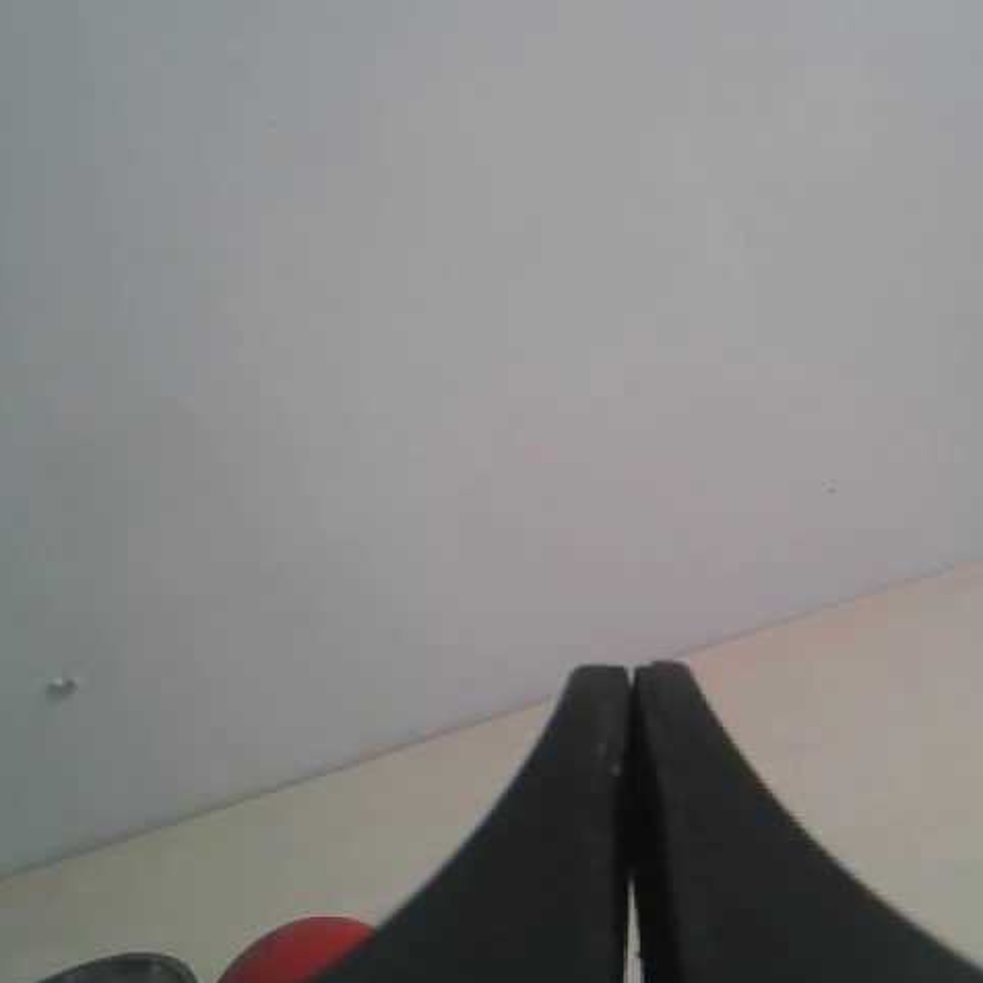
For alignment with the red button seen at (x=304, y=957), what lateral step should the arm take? 12.5 cm left
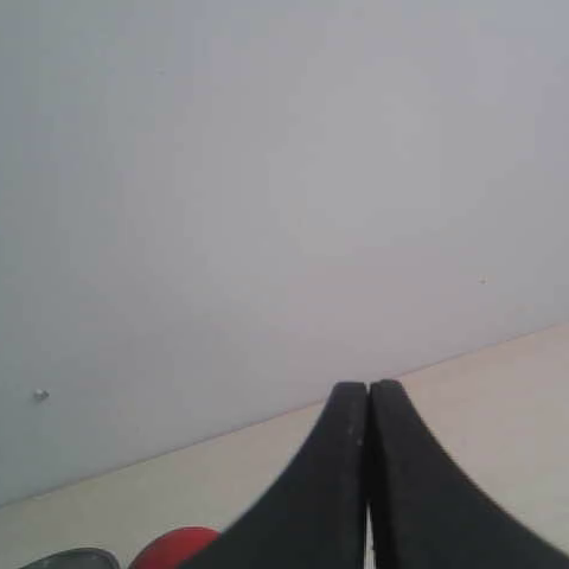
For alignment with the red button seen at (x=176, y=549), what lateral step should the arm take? 12.8 cm left
